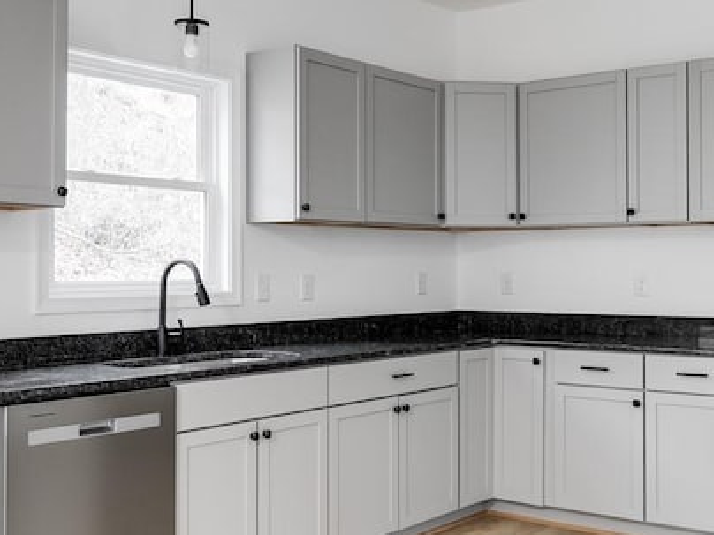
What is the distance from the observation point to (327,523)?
12.6ft

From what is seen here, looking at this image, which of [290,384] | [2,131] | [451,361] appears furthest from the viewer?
[451,361]

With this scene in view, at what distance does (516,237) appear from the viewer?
5250 millimetres

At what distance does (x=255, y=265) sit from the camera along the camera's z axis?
4297mm

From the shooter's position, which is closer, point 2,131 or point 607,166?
point 2,131

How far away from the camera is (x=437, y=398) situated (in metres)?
4.38

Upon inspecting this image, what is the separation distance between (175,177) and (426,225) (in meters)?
1.29

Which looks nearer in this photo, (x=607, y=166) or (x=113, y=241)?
(x=113, y=241)

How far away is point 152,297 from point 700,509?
2356 mm

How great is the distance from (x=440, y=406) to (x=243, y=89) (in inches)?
62.9

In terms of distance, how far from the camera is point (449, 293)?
5.44 metres

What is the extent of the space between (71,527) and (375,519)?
4.89ft

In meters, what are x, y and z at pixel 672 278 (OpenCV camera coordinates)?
(1.49, 0.05, 4.70)

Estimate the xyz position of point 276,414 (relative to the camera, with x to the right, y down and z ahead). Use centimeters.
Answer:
(-28, 52, 361)

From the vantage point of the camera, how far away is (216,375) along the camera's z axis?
133 inches

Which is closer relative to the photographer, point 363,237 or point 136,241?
point 136,241

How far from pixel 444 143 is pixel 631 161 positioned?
907 mm

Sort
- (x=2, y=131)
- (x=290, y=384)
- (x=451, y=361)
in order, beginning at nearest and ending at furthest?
(x=2, y=131)
(x=290, y=384)
(x=451, y=361)

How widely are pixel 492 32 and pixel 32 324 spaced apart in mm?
2968

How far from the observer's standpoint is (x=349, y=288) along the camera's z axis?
15.7 ft

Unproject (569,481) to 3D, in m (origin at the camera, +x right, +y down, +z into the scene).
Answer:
(0.94, 0.95, 4.46)

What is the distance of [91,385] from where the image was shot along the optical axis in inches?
116

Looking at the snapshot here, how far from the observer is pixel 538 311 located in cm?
517
